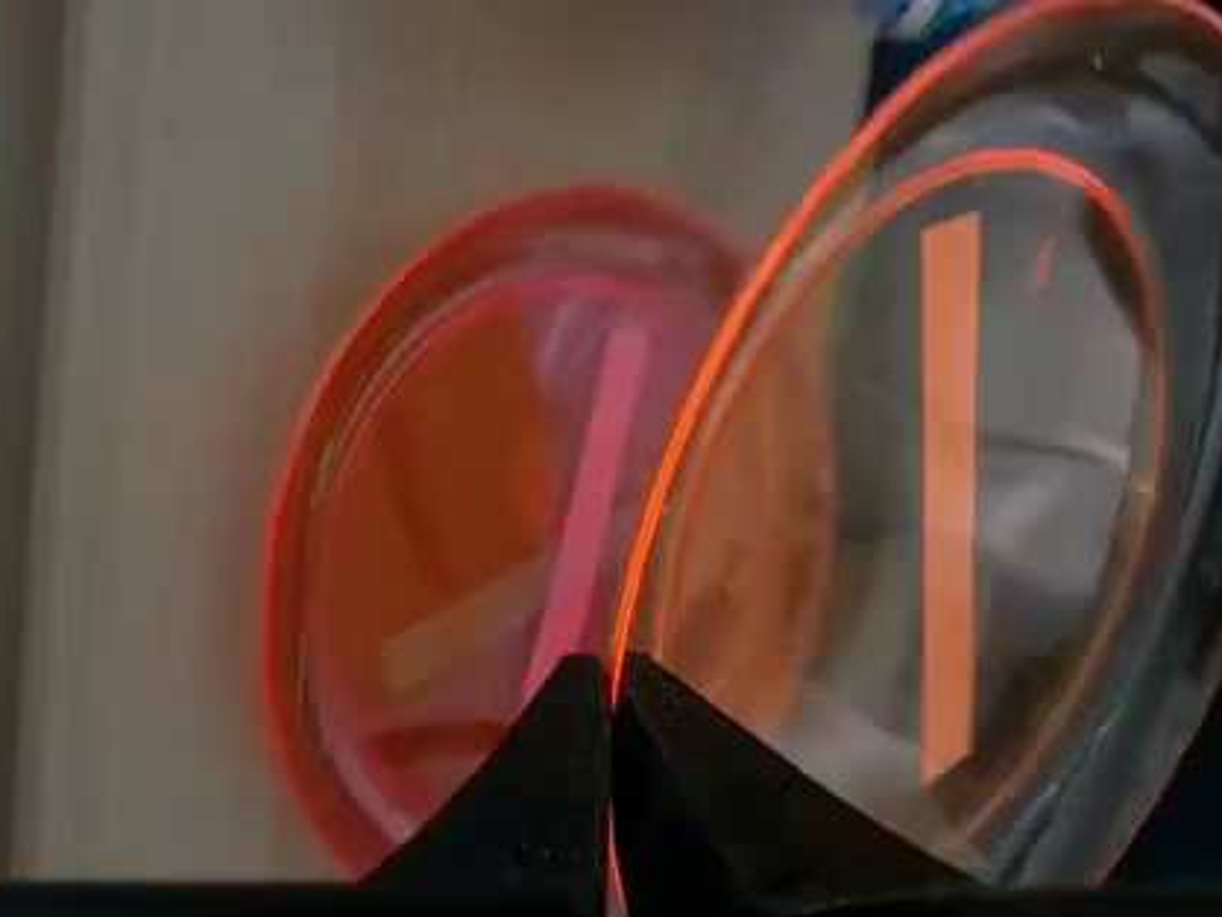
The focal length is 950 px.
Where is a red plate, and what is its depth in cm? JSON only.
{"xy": [438, 528], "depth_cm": 19.4}
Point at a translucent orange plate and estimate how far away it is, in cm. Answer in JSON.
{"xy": [962, 440], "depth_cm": 15.9}
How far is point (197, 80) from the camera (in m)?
0.154
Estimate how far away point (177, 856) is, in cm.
16.9
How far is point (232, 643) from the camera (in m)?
0.169
